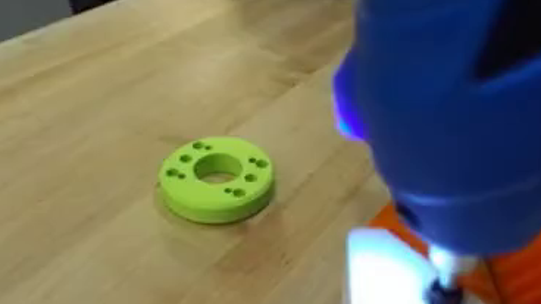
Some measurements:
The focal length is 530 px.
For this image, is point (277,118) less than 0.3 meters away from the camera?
nope
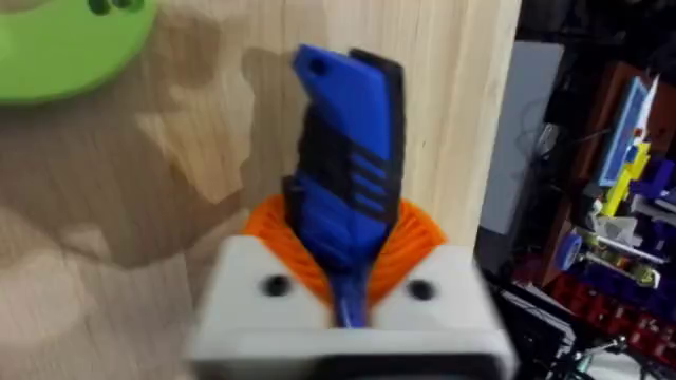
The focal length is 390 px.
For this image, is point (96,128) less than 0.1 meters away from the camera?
nope
